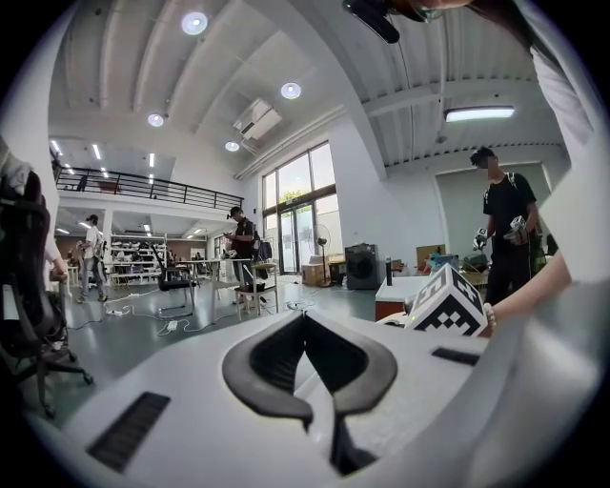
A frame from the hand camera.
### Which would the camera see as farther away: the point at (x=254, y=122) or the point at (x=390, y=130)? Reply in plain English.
Comparing the point at (x=254, y=122) with the point at (x=390, y=130), the object at greater depth is the point at (x=254, y=122).

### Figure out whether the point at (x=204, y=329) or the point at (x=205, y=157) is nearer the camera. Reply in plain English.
Out of the point at (x=205, y=157) and the point at (x=204, y=329), closest to the camera is the point at (x=204, y=329).

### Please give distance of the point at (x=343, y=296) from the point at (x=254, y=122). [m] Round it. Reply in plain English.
The distance separating the point at (x=343, y=296) and the point at (x=254, y=122) is roughly 5.4m.

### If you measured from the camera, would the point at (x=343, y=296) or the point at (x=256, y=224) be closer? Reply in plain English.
Looking at the point at (x=343, y=296) and the point at (x=256, y=224), what sits nearer the lens is the point at (x=343, y=296).

